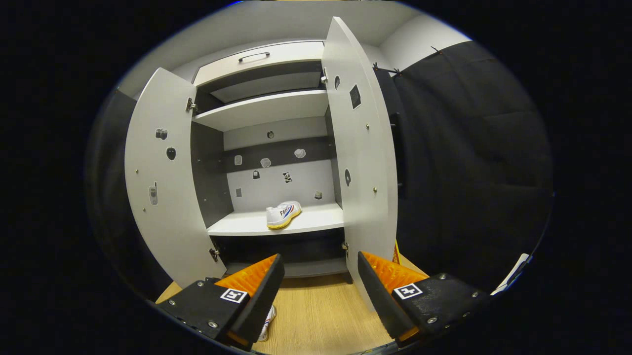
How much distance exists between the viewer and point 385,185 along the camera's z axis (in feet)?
0.600

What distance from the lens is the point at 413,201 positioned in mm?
908

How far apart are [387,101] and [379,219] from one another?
40.00 inches

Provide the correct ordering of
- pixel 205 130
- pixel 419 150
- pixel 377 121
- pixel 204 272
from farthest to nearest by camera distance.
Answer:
1. pixel 419 150
2. pixel 205 130
3. pixel 204 272
4. pixel 377 121

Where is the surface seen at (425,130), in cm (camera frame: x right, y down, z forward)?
(69.9, -37.1, 78.9)

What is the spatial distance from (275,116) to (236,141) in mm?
243

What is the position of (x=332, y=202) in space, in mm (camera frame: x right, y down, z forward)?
(72, 111, 724)

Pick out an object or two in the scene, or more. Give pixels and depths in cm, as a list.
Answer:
- shoe cabinet (266, 108): 49.6 cm

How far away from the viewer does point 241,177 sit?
689 mm

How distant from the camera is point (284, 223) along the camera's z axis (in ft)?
1.453

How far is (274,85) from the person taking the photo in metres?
0.556

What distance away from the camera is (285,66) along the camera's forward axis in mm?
412

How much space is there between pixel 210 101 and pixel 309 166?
58.0 cm

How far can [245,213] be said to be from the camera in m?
0.647

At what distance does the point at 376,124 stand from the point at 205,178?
58.7 cm

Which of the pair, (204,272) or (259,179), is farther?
(259,179)

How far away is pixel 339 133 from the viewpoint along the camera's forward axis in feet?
1.191

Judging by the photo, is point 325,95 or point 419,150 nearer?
point 325,95
